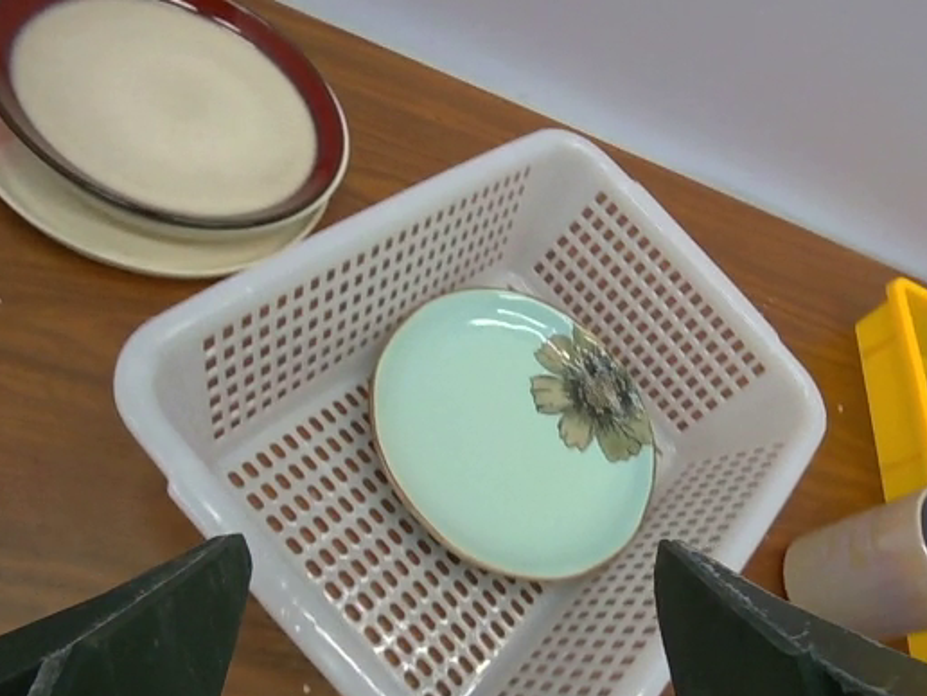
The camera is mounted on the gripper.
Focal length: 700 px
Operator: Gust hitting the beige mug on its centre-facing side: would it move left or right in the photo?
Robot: right
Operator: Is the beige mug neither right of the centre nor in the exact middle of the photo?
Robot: no
